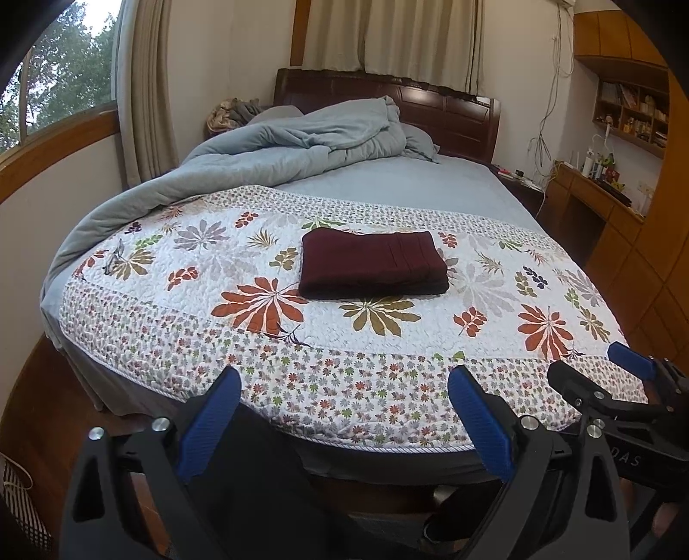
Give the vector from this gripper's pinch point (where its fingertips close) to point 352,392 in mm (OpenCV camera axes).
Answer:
(12, 110, 241)

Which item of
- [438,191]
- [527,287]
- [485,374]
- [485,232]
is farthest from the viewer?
[438,191]

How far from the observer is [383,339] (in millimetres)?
439

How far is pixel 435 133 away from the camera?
1.655 m

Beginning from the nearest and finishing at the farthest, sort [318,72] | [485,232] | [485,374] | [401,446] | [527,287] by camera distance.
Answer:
1. [401,446]
2. [485,374]
3. [527,287]
4. [485,232]
5. [318,72]

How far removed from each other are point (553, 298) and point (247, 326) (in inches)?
28.85

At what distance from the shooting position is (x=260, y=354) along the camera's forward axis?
39.3 cm

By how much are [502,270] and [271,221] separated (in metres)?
0.665

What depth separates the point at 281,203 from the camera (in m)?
0.846

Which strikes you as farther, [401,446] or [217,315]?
[217,315]

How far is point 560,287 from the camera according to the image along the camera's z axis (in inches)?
22.91

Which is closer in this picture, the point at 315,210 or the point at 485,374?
the point at 485,374

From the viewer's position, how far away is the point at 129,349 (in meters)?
0.366

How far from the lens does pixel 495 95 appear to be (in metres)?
1.397

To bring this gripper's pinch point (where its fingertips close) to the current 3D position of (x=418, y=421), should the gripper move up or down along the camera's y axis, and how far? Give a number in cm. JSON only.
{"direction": "down", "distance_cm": 15.0}

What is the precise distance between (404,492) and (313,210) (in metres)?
0.929

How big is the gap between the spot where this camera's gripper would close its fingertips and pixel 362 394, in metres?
0.266

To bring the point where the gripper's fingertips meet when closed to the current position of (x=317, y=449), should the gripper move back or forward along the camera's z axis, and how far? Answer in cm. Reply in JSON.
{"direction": "forward", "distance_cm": 23.1}

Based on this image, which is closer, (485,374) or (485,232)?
(485,374)

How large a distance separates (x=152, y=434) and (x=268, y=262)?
53.9cm

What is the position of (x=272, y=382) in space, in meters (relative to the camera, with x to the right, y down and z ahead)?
(-0.105, 0.131, 0.369)

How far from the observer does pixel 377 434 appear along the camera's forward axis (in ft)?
1.101

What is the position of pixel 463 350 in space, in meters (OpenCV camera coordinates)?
(0.214, 0.101, 0.430)

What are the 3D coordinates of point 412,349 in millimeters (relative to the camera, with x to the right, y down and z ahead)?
(114, 93, 427)

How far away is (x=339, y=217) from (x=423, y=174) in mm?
696

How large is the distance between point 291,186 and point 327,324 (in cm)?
74.2

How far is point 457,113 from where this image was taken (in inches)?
60.53
